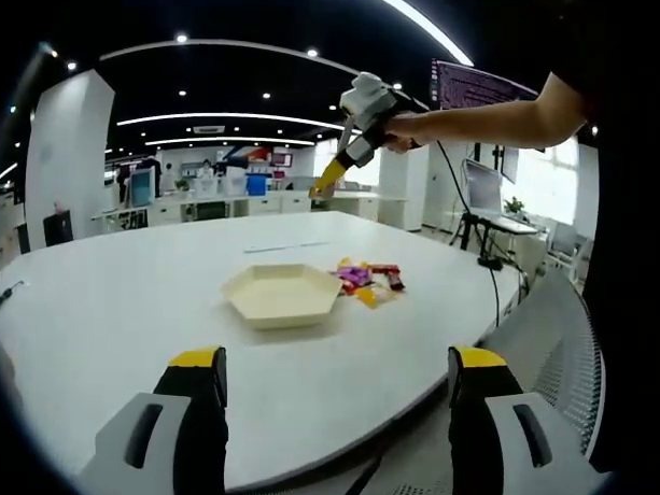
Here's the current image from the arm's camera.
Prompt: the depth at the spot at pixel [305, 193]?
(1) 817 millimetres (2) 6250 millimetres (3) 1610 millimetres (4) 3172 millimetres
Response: (4)

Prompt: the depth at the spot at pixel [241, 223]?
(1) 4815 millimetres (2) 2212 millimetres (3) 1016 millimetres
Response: (3)

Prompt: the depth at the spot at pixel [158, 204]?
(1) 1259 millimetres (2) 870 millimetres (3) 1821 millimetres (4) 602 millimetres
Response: (3)

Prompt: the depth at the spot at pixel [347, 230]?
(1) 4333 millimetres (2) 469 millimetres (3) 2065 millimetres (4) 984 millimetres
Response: (4)

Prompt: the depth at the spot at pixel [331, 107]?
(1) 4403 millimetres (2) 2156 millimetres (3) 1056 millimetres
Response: (1)

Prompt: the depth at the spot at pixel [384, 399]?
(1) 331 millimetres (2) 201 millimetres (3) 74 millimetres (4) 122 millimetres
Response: (2)

